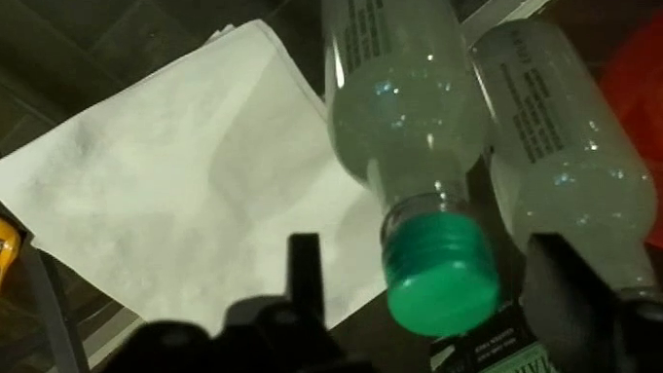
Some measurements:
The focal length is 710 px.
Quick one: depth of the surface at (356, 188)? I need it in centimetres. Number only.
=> 34.3
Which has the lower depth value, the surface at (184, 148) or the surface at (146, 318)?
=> surface at (184, 148)
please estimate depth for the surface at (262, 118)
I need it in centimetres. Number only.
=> 31.3
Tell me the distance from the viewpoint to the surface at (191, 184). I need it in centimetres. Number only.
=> 33.7
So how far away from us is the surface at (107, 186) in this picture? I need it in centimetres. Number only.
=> 33.5
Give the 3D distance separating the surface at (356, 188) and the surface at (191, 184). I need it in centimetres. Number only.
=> 7.9
